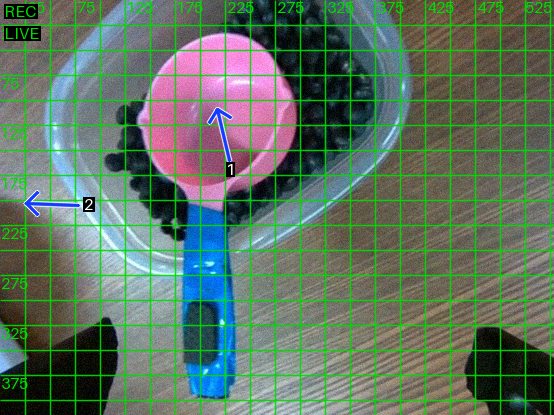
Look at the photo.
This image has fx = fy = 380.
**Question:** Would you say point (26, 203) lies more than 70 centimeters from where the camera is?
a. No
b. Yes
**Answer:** a

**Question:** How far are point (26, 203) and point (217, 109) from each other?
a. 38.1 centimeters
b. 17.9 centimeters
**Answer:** b

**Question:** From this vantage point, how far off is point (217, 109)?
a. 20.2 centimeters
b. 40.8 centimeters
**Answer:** a

